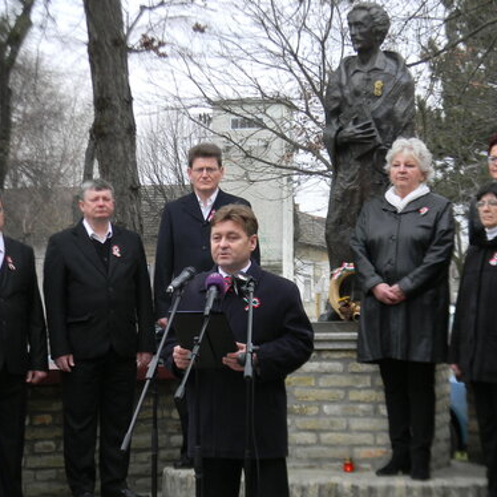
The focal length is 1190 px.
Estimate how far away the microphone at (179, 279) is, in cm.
524.6
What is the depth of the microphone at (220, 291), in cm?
516.4
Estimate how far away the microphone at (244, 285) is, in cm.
552.0
